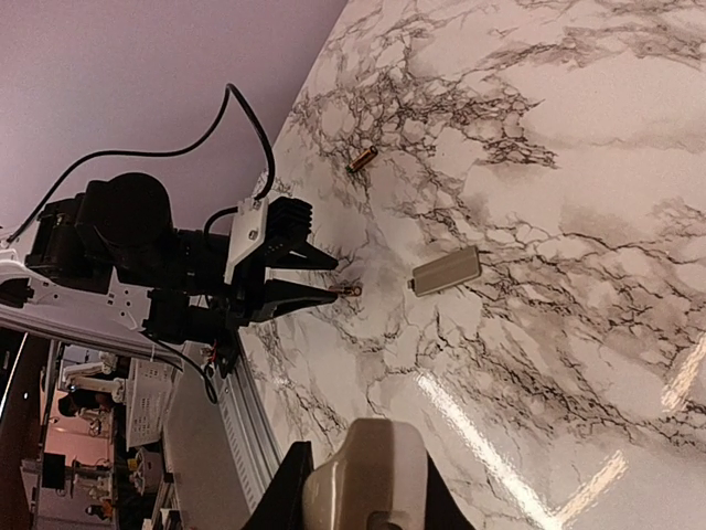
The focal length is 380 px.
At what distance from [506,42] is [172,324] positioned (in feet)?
1.90

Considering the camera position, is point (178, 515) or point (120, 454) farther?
point (120, 454)

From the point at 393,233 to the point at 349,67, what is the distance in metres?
0.31

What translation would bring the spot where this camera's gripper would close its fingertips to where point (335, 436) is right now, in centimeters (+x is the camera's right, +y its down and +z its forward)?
(-1.0, 11.1, 23.5)

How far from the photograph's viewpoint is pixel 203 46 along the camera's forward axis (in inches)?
23.61

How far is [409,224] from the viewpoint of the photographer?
12.74 inches

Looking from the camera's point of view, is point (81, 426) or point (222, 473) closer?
point (222, 473)

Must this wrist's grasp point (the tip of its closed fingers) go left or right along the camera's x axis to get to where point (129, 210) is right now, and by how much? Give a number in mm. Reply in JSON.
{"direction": "left", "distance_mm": 148}

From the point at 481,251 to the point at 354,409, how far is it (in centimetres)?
17.5

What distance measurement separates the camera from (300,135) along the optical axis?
1.918 feet

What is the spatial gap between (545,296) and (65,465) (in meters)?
3.85

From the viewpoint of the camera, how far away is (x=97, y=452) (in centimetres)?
276.0

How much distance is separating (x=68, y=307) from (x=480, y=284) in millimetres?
845

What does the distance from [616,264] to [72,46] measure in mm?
817

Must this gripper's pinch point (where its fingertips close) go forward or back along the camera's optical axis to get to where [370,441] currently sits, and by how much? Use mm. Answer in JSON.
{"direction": "back", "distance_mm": 34}

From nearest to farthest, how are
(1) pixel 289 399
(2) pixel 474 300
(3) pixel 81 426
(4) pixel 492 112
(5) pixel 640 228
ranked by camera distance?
(5) pixel 640 228 → (2) pixel 474 300 → (4) pixel 492 112 → (1) pixel 289 399 → (3) pixel 81 426

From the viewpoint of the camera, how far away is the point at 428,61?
14.01 inches

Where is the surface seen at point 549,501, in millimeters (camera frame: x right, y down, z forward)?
(115, 134, 162)

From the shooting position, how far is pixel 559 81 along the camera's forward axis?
222 mm

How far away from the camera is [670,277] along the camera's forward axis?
5.69 inches

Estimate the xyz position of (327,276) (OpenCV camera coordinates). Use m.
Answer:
(-0.019, 0.016, 0.410)

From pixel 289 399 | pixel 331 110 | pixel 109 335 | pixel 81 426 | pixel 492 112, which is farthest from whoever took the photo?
pixel 81 426

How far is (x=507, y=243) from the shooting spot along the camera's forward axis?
23.8cm

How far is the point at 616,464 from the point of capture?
0.14 metres

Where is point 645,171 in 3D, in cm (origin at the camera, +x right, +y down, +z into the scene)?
(17.1, -5.1, 16.4)

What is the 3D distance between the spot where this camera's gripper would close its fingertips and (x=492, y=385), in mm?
157

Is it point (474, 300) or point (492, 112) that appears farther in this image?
point (492, 112)
